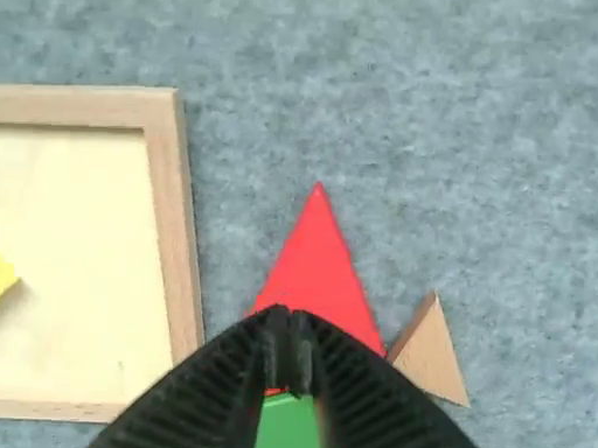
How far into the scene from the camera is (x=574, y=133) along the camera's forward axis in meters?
0.154

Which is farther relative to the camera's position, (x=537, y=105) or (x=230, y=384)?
(x=537, y=105)

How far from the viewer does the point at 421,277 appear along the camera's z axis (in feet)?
0.574

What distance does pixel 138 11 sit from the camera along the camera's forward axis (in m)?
0.150

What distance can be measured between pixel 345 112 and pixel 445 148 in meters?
0.033

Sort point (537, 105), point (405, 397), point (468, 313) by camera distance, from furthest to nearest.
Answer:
1. point (468, 313)
2. point (537, 105)
3. point (405, 397)

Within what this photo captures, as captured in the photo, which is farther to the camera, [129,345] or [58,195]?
[129,345]

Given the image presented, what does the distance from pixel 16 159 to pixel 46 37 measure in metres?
0.038

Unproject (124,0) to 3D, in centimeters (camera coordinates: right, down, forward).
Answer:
(-4.8, -6.2, 15.0)

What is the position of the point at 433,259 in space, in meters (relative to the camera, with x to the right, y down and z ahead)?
(0.045, 0.012, 0.172)

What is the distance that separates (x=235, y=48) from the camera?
0.499 ft

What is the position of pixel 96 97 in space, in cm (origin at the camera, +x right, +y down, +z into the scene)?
(-5.7, -3.6, 15.2)

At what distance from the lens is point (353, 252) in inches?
6.82

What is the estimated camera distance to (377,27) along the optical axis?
0.147 metres

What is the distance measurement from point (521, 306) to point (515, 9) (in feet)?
0.312

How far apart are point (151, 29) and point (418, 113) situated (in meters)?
0.081

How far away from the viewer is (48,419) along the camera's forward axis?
198 millimetres

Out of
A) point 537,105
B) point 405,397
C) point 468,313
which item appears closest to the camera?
point 405,397

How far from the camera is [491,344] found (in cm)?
18.3

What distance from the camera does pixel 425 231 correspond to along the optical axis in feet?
0.554

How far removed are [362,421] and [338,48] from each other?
0.339 feet

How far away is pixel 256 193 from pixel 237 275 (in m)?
0.031
